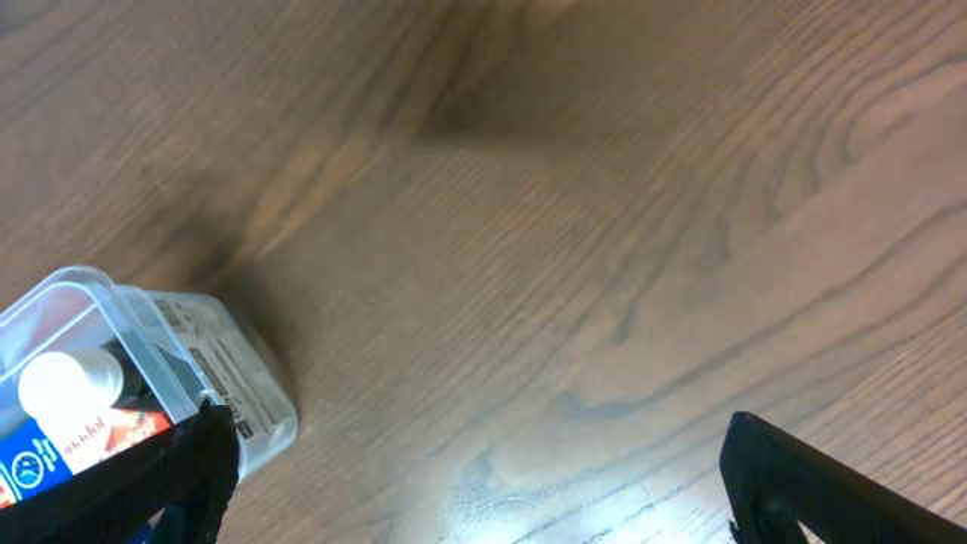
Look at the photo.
<question>Do we move right or left to line up with the bottle cap?</question>
<answer>left</answer>
<question>Where does the container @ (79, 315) sit laterally compared with the fingertips?</question>
<answer>left by 19.0 cm</answer>
